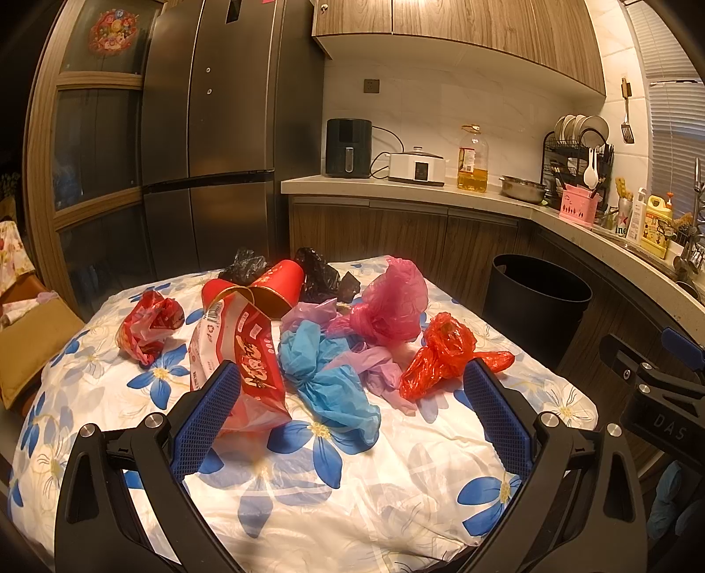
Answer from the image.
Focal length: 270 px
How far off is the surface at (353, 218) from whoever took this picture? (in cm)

101.6 cm

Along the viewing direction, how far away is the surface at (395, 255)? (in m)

1.052 m

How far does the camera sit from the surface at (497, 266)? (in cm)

53.2 cm

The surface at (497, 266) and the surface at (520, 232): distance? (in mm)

551 mm

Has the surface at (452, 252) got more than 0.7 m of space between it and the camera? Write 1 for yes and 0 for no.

1

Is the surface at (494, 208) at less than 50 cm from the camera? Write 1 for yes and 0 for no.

0

